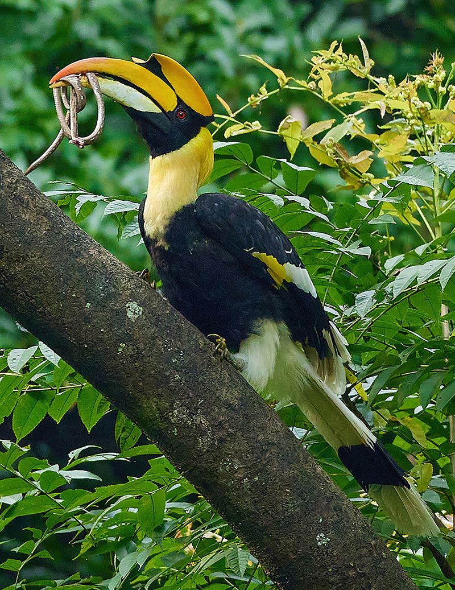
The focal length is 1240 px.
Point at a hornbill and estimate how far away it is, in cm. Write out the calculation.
Location: (244, 272)
Opposite edges: (106, 60), (418, 535)
Size in pixels = √((418 - 106)² + (535 - 60)²) = 568 px
Physical size ≈ 97.0 cm
Distance from the camera = focal length · physical size / size in pixels = 1240 · 97.0 / 568 = 211.8 cm
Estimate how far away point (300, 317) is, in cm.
216.2
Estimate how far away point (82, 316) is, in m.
1.699
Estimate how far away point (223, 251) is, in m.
2.126
